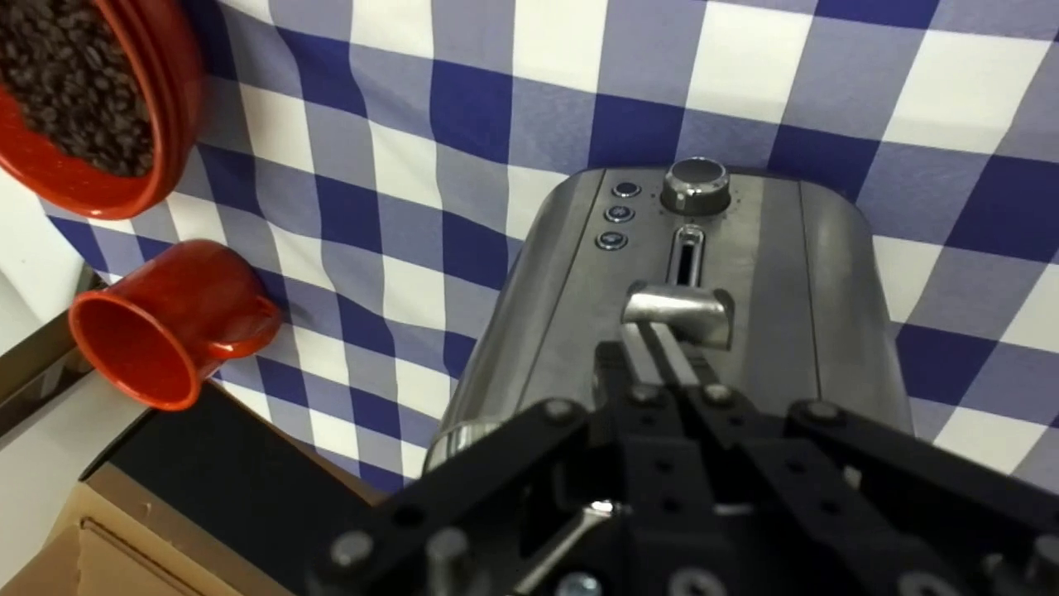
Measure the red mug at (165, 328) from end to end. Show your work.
Actual size ≈ 11.5 cm
Edges: (101, 373), (251, 269)
Size in pixels = √((251 − 101)² + (373 − 269)²) = 183 px
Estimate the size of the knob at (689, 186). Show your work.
Actual size ≈ 2.5 cm
Edges: (663, 186), (728, 186)
Size in pixels = 728 − 663 = 65 px
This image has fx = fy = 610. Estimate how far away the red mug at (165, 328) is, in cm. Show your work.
Depth = focal length × actual size ÷ size in pixels = 610 × 11.5 ÷ 183 = 38.3 cm
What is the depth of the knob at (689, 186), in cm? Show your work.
Depth = focal length × actual size ÷ size in pixels = 610 × 2.5 ÷ 65 = 23.5 cm
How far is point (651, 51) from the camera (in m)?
0.263
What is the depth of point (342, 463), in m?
0.518
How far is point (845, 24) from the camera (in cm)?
23.6
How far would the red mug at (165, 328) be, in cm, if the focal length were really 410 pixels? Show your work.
Depth = focal length × actual size ÷ size in pixels = 410 × 11.5 ÷ 183 = 25.8 cm
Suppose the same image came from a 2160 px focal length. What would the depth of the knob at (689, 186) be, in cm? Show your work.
Depth = focal length × actual size ÷ size in pixels = 2160 × 2.5 ÷ 65 = 83.1 cm
